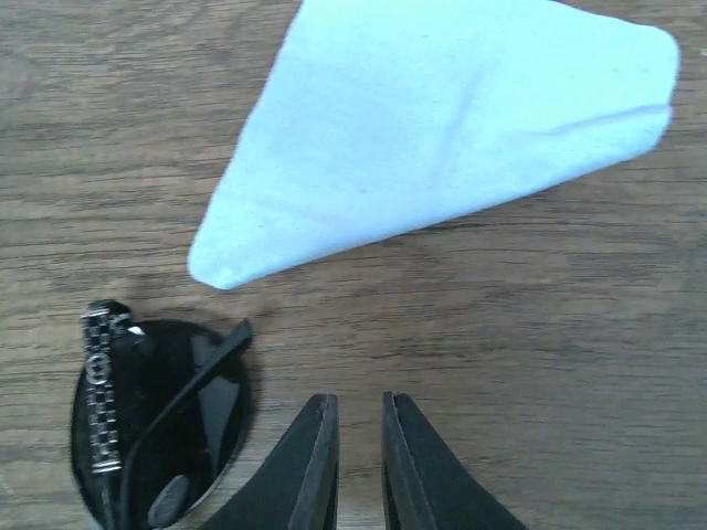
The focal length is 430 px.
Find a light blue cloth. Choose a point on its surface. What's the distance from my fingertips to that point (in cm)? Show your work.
Where the fingertips would meet: pixel (358, 420), depth ≈ 9.5 cm
Light blue cloth: pixel (405, 115), depth ≈ 14.9 cm
Ahead = object depth - fingertip depth = 14.9 - 9.5 = 5.4 cm
Right of the fingertips ≈ 1.7 cm
Down from the fingertips ≈ -8.6 cm
Straight-line distance = √(ahead² + right² + down²) = √(5.4² + 1.7² + (-8.6)²) = 10.3 cm
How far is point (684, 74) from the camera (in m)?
0.147
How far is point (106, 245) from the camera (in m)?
0.149
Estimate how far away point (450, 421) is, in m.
0.129
